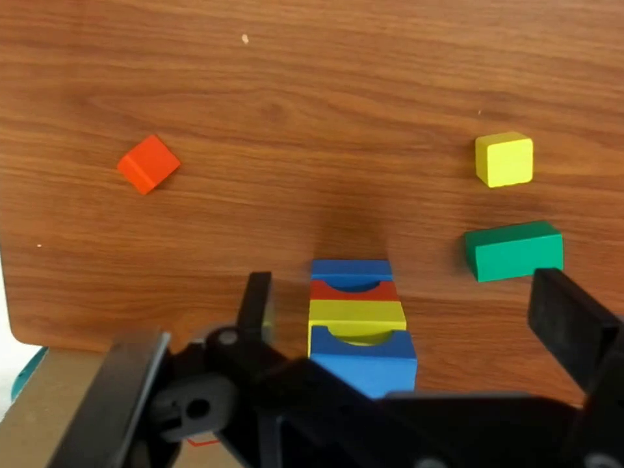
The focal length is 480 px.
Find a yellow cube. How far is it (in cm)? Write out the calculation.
Location: (503, 148)
Endpoints: (475, 163), (532, 155)
Apparent size = sqrt((532 - 475)^2 + (163 - 155)^2) = 58 px
Actual size ≈ 3.6 cm
Distance from the camera = focal length * actual size / apparent size = 480 * 3.6 / 58 = 29.8 cm
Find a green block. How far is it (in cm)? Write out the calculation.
Location: (515, 249)
Endpoints: (510, 226), (518, 276)
Apparent size = sqrt((518 - 510)^2 + (276 - 226)^2) = 51 px
Actual size ≈ 3.8 cm
Distance from the camera = focal length * actual size / apparent size = 480 * 3.8 / 51 = 35.8 cm
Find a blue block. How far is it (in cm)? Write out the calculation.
Location: (350, 275)
Endpoints: (311, 275), (392, 276)
Apparent size = sqrt((392 - 311)^2 + (276 - 275)^2) = 81 px
Actual size ≈ 5.9 cm
Distance from the camera = focal length * actual size / apparent size = 480 * 5.9 / 81 = 35.0 cm
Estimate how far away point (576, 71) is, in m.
0.315
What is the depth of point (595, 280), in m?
0.372
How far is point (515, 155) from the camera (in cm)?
30.8
